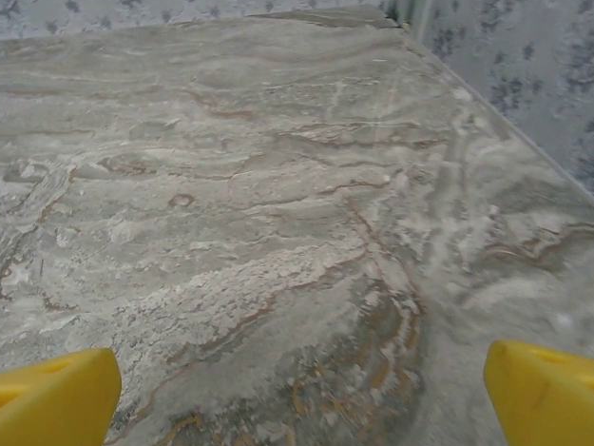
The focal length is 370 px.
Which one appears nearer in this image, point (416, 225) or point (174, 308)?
point (174, 308)

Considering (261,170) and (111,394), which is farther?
(261,170)

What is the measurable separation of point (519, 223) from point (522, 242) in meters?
0.014

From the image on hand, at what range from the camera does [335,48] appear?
0.349 meters

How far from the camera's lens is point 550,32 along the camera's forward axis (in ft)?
0.980

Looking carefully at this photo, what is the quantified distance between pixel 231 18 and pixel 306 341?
38.9 cm

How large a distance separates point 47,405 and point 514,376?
0.097 meters

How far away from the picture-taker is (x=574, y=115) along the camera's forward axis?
0.961 feet

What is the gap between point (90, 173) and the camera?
23.0cm

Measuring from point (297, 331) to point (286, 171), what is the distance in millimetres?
106

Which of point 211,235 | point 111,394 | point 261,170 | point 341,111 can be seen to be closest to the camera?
point 111,394

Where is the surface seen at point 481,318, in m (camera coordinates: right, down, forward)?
(0.084, 0.043, 0.168)

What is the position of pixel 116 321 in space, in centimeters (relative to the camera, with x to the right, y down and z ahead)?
(-8.1, 4.4, 16.6)

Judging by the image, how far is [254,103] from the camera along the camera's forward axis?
285 mm

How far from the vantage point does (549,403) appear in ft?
0.236

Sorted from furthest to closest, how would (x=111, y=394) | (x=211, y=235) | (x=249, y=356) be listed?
1. (x=211, y=235)
2. (x=249, y=356)
3. (x=111, y=394)

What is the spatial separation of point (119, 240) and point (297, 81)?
194 mm

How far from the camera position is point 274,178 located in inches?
9.00

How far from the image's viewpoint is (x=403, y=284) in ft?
0.589

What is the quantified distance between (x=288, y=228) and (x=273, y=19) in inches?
11.53

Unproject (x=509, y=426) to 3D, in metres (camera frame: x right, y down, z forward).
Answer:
(0.050, 0.048, 0.086)

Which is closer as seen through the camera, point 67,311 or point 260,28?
point 67,311

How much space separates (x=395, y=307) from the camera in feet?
0.563
